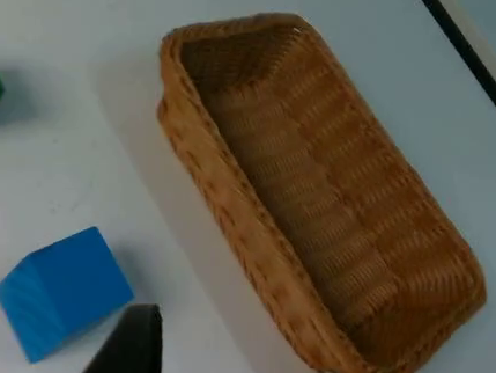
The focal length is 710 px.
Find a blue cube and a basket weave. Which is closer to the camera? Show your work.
Blue cube: at (67, 284), depth ≈ 38.8 cm
Basket weave: at (365, 276), depth ≈ 59.6 cm
Depths: 38.8 < 59.6
Closer: blue cube
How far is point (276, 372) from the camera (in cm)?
49.6
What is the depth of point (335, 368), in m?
0.469
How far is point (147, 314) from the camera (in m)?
0.110
